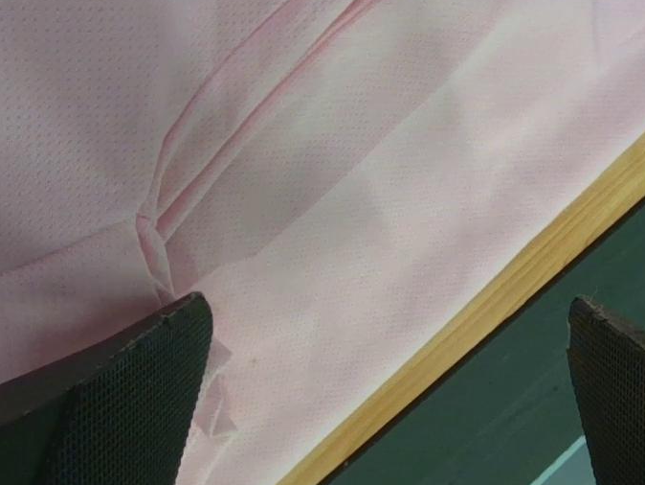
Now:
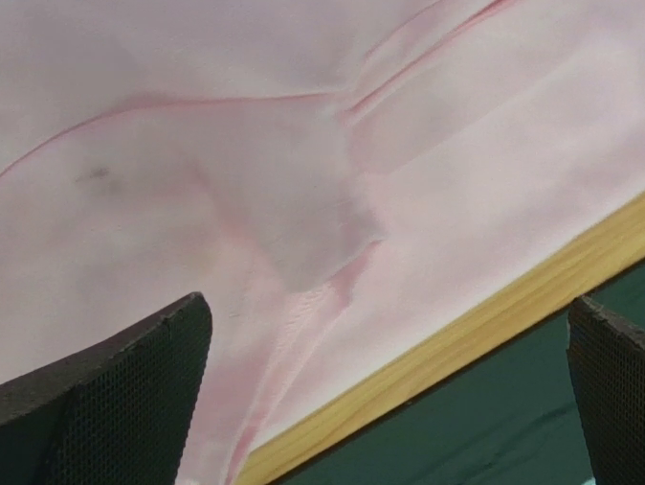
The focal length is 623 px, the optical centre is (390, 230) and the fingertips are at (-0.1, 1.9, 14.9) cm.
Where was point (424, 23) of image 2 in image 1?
[258, 49]
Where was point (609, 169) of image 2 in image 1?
[558, 158]
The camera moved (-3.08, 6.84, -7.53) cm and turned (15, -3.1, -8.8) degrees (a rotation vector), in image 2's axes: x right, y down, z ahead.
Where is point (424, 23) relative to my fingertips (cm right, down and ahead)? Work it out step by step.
In image 1: (258, 49)
Lens distortion: small
Without the rotation = (258, 49) rotated by (-15, 3.1, 8.8) degrees = (313, 203)
Disparity in y = 203 - 23 = 180 px
Pixels from centre = 203 - 230 = -27 px
Depth = (focal length · move down - pixels from centre · move ahead) / disparity = (623 · 6.84 - (-27) · (-7.53)) / 180 = (4261.32 - 203.31) / 180 = 4058.01 / 180 = 22.5 cm
Right of the camera = (x - centre x) · depth / focal length = (424 - 390) · 22.5 / 623 = 1.2 cm
Down from the camera = (y - centre y) · depth / focal length = (23 - 230) · 22.5 / 623 = -7.5 cm
From the fingertips = (right, down, depth) - fingertips = (1.2, -7.5, 22.5) - (-0.1, 1.9, 14.9) = (1.3, -9.4, 7.6) cm
Is that point where the fingertips would close? no
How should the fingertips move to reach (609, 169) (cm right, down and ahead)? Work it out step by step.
In image 1: (558, 158)
Lens distortion: small
Without the rotation = (558, 158) rotated by (-15, 3.1, 8.8) degrees = (593, 352)
Disparity in y = 352 - 169 = 183 px
Pixels from centre = 352 - 230 = 122 px
Depth = (focal length · move down - pixels from centre · move ahead) / disparity = (623 · 6.84 - 122 · (-7.53)) / 183 = (4261.32 - (-918.66)) / 183 = 5179.98 / 183 = 28.3 cm
Right of the camera = (x - centre x) · depth / focal length = (609 - 390) · 28.3 / 623 = 9.9 cm
Down from the camera = (y - centre y) · depth / focal length = (169 - 230) · 28.3 / 623 = -2.8 cm
From the fingertips = (right, down, depth) - fingertips = (9.9, -2.8, 28.3) - (-0.1, 1.9, 14.9) = (10.0, -4.7, 13.4) cm
Is that point where the fingertips would close? no
